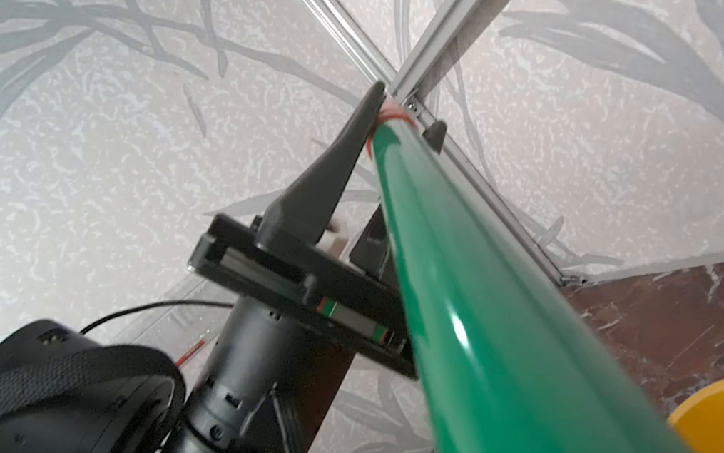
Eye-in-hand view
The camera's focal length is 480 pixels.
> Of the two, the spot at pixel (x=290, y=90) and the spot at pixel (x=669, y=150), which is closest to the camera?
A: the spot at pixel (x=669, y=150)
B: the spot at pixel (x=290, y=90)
A
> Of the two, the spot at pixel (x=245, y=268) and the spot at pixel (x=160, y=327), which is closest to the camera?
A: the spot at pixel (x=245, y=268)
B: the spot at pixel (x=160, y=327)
A
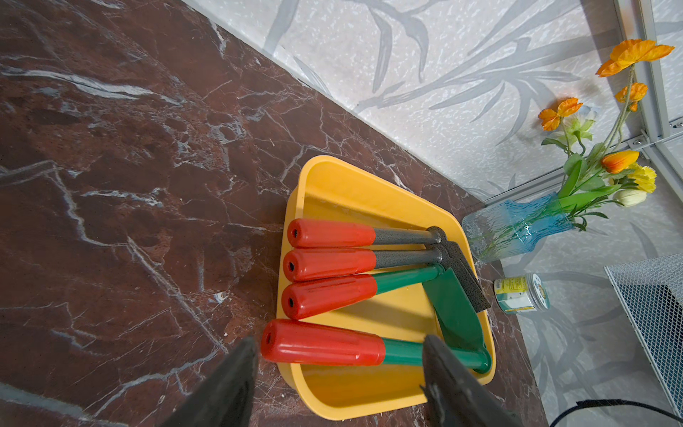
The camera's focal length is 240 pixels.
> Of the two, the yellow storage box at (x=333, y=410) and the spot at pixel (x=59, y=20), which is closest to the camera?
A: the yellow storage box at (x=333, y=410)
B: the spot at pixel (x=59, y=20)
A
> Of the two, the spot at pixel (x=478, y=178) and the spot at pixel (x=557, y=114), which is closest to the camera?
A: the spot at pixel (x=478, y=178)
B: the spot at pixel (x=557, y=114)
B
